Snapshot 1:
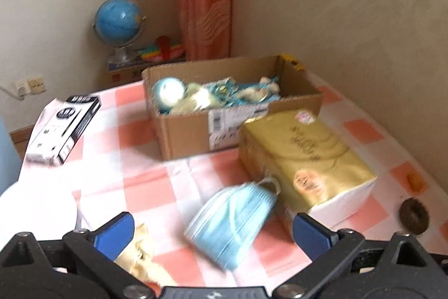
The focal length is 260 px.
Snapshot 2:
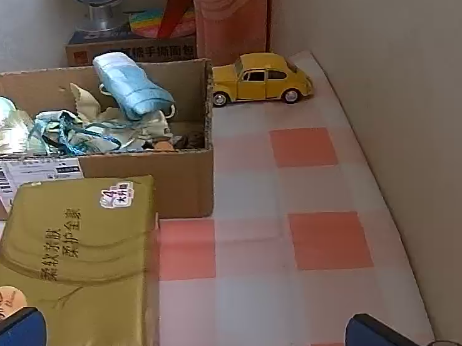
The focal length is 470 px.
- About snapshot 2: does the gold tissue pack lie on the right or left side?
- Left
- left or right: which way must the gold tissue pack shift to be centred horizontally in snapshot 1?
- Left
